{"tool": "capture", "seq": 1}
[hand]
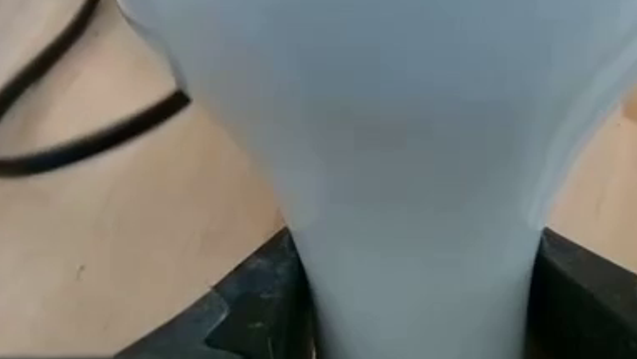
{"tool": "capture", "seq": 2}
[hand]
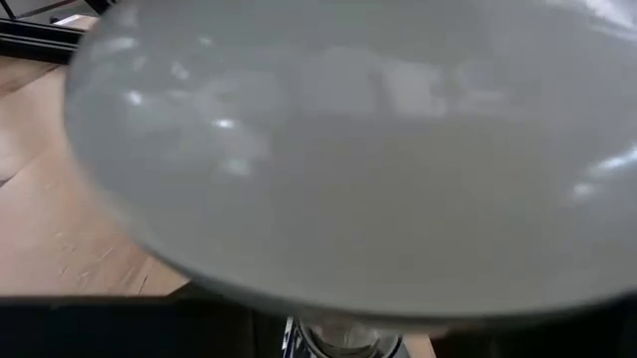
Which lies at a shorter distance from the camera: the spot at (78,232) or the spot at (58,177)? The spot at (78,232).
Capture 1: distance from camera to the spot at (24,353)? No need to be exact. 13 cm.
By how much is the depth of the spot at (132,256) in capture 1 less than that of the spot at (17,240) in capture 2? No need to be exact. 6 cm.
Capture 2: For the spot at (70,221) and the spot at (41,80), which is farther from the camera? The spot at (41,80).
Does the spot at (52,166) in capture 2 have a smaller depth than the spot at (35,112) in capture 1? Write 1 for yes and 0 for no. 0
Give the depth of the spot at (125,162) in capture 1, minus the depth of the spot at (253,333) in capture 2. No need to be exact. 9 cm.
